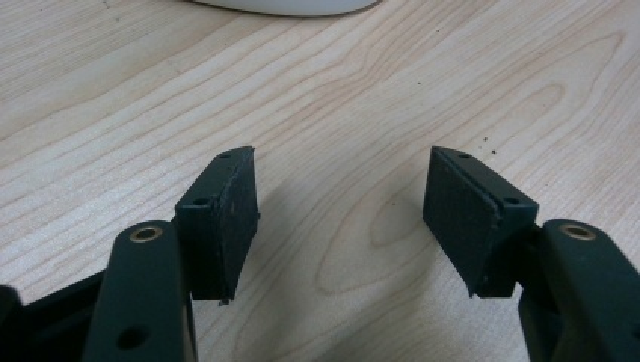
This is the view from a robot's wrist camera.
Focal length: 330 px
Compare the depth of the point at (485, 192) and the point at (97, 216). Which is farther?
the point at (97, 216)
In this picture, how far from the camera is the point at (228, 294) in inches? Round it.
around 3 inches
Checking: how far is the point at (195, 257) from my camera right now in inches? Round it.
around 3 inches
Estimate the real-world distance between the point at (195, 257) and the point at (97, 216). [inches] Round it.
around 2 inches
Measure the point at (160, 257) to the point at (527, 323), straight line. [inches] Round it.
around 3 inches
